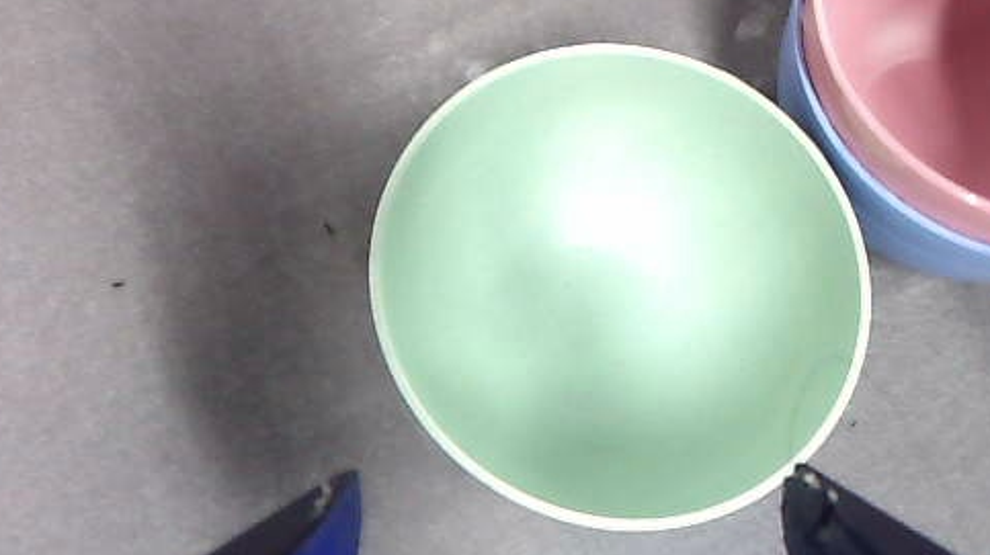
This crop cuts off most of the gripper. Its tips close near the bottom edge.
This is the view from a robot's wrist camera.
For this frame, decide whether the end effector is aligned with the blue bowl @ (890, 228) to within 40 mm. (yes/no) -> no
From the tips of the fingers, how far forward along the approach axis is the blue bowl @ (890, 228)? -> 188 mm
